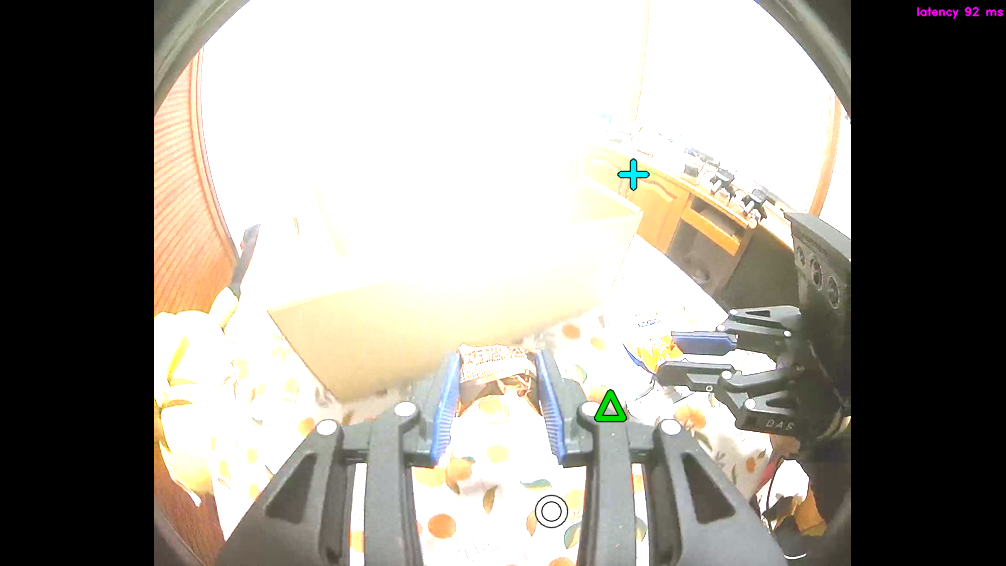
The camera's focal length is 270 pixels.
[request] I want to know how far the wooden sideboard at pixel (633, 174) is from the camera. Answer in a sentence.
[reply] The depth is 126.4 centimeters.
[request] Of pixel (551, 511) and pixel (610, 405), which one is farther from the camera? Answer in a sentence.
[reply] My answer is pixel (610, 405).
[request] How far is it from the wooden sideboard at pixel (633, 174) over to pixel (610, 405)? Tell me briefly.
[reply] roughly 144.3 centimeters
